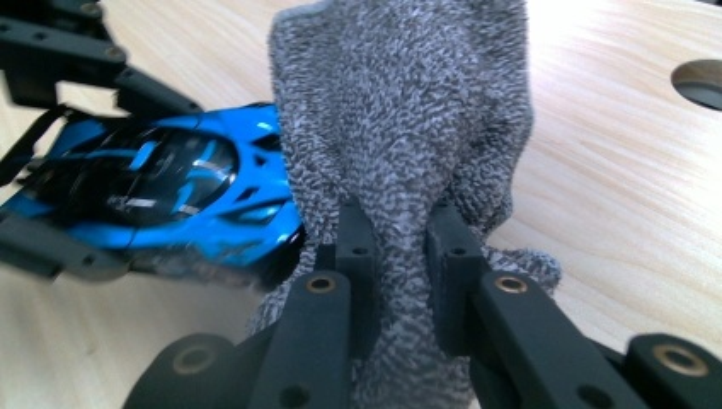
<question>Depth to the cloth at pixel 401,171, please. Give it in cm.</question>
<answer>8.8 centimetres</answer>
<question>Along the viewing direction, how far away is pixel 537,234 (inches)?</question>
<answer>7.5 inches</answer>
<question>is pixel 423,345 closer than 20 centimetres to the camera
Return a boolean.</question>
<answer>true</answer>
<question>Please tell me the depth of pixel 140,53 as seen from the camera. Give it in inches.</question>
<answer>13.9 inches</answer>
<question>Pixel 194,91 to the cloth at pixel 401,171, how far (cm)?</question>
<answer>27.6 centimetres</answer>
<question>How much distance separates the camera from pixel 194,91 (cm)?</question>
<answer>30.5 centimetres</answer>
